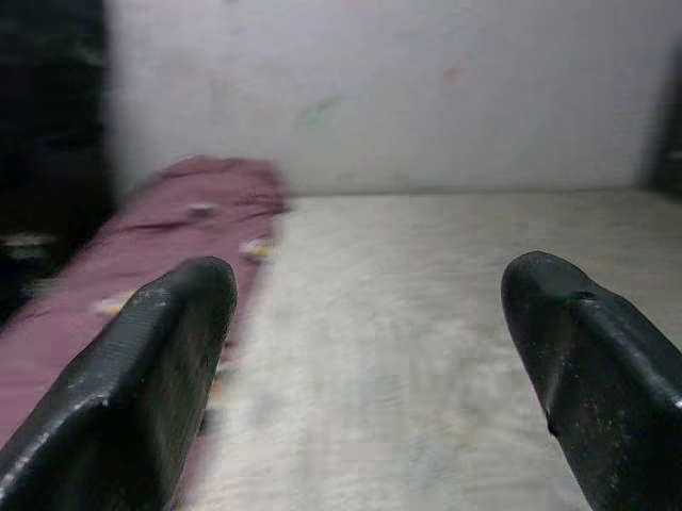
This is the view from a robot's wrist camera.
The image puts pixel (x=429, y=335) at a depth of 29.5 inches.
Relative to the camera, pixel (x=33, y=94) sits at a depth of 37.6 inches.
A straight line from pixel (x=429, y=335) to pixel (x=309, y=396) would be 9.5 inches long.
